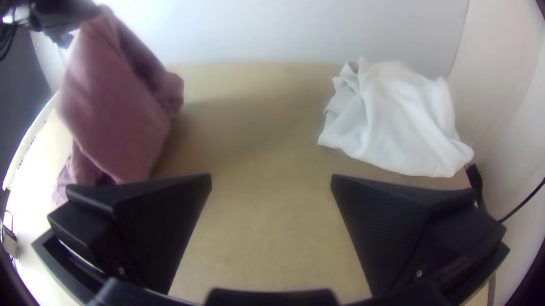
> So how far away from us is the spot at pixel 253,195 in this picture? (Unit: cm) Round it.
Seen from the camera, the spot at pixel 253,195 lies at a depth of 21 cm.
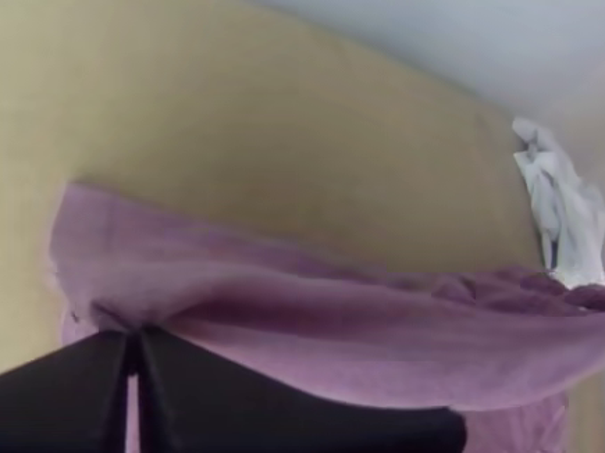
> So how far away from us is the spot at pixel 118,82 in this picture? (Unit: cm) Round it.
Seen from the camera, the spot at pixel 118,82 lies at a depth of 24 cm.
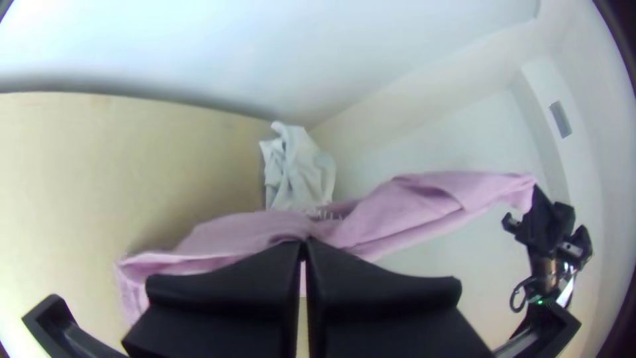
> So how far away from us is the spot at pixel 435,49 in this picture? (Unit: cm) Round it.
Seen from the camera, the spot at pixel 435,49 lies at a depth of 65 cm.
